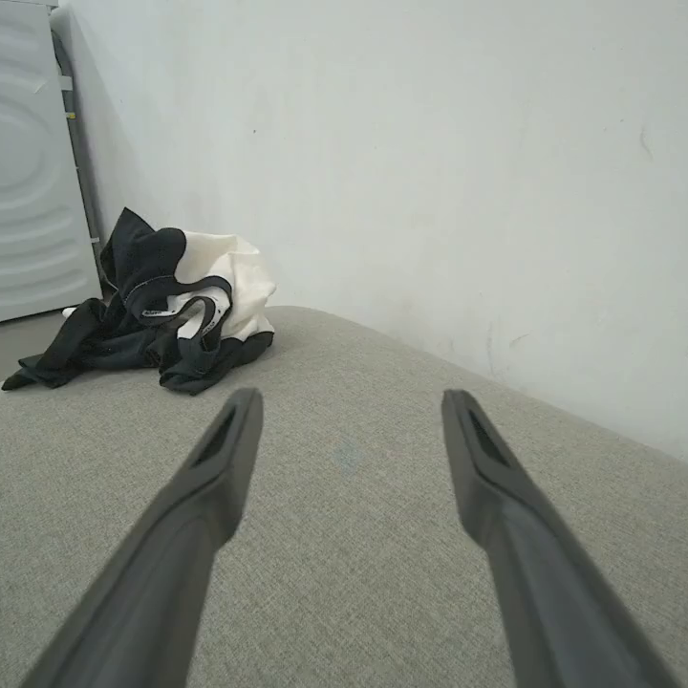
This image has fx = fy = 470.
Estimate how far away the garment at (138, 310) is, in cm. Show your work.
True span ~ 14.1 cm
Edges: (137, 367), (141, 218)
Span in pixels = sqrt((141 - 137)**2 + (367 - 218)**2) = 149 px
Depth = focal length * true span / span in pixels = 470 * 14.1 / 149 = 44.5 cm
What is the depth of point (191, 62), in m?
0.918
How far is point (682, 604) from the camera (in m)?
0.236
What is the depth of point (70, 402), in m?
0.408
